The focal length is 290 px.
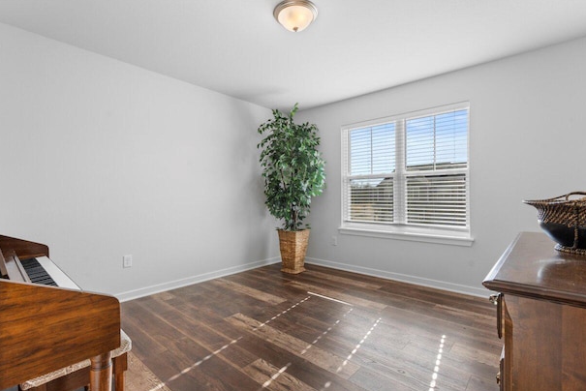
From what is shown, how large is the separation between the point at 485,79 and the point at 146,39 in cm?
326

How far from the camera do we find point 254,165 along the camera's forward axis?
13.9ft

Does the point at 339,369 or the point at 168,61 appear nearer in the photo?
the point at 339,369

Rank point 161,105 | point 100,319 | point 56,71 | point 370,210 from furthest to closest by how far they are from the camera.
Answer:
point 370,210
point 161,105
point 56,71
point 100,319

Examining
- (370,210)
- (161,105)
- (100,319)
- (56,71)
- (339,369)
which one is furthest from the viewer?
(370,210)

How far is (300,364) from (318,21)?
247cm

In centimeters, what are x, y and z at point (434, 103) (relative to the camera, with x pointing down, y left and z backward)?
(-105, -160, -332)

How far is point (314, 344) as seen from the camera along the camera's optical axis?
2065 millimetres

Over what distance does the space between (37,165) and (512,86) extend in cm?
437

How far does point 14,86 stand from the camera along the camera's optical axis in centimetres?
228

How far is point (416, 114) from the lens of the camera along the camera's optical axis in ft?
11.4

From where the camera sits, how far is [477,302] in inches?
112

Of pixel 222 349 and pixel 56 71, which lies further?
pixel 56 71

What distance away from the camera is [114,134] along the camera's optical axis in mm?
2835

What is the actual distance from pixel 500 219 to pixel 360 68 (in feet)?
6.86

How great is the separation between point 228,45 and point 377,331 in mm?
2747

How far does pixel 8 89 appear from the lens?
7.39 ft

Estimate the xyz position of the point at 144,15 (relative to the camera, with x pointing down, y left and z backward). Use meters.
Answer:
(-1.35, 1.11, -2.17)

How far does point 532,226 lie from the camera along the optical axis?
9.04 ft

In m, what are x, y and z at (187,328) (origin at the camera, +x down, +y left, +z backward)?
(1.07, 0.85, -2.29)

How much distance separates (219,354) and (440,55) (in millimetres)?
3209

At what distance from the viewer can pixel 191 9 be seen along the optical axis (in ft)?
6.90

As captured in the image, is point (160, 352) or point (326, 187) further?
point (326, 187)
